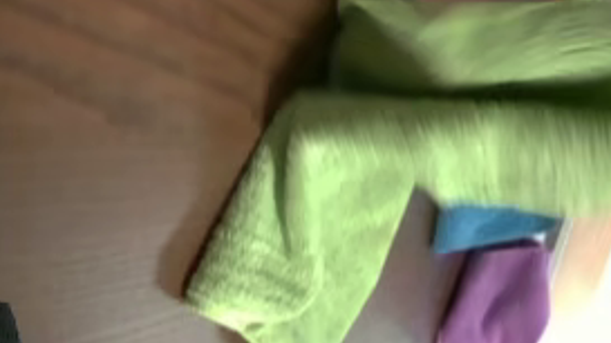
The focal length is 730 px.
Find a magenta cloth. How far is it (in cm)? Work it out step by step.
Location: (497, 319)
Edge pixels: (458, 288), (545, 322)
Size in pixels = √((545 - 458)² + (322 - 288)²) = 93 px
Actual size ≈ 9.2 cm
Distance from the camera = focal length × actual size / size in pixels = 730 × 9.2 / 93 = 72.2 cm
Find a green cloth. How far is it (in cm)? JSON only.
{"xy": [527, 106], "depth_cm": 29.9}
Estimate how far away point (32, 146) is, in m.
0.206
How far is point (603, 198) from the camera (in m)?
0.294
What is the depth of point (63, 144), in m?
0.217
